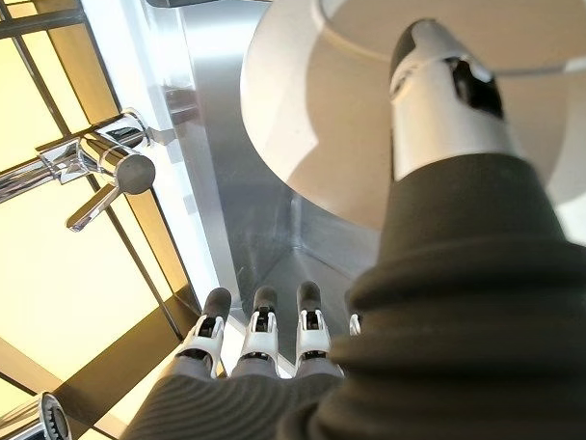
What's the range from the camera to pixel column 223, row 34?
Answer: about 0.288 m
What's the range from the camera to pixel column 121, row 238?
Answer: about 0.494 m
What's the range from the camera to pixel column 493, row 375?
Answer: about 0.042 m
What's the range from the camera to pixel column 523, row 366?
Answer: about 0.041 m
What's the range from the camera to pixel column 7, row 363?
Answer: about 0.420 m
